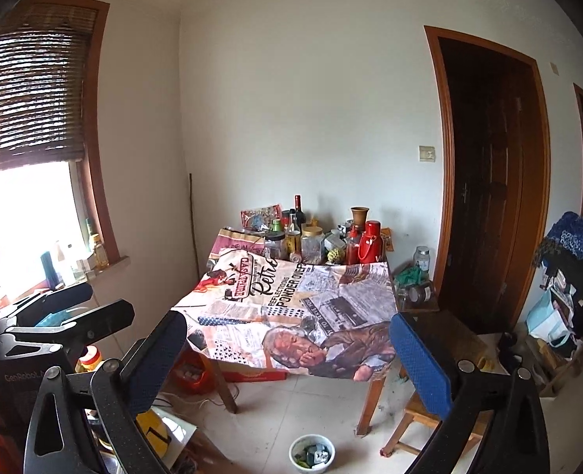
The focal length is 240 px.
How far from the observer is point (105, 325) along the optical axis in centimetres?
10.0

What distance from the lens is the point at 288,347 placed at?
0.678m

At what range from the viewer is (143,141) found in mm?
1045

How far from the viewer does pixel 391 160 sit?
1.132 metres

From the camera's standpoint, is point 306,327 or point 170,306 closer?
point 306,327

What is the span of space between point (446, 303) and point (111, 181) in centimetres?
265.2

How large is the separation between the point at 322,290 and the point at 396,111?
3.139 feet

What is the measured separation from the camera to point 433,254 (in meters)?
1.224

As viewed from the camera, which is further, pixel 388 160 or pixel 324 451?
pixel 388 160

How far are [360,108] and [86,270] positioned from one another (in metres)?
1.490

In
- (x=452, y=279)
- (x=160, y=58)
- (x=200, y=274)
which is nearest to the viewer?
(x=160, y=58)

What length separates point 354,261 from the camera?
1.038 metres

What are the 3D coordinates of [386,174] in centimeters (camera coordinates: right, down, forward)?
(49.5, -32.8, 116.1)

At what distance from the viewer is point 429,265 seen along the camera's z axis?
3.872ft

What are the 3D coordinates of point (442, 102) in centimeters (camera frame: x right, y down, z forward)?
(78.3, -70.4, 92.5)

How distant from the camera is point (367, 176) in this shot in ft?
3.917

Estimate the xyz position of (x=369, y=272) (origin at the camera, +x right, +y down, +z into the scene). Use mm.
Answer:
(321, 146, 956)

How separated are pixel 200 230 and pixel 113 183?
0.715 metres

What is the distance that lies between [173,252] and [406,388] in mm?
1593

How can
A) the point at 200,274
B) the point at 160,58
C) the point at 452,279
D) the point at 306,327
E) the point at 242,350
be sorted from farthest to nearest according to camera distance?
the point at 452,279 > the point at 200,274 > the point at 160,58 > the point at 242,350 > the point at 306,327

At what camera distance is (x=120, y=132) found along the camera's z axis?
888mm

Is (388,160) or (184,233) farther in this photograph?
(184,233)

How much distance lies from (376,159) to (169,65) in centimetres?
139.1
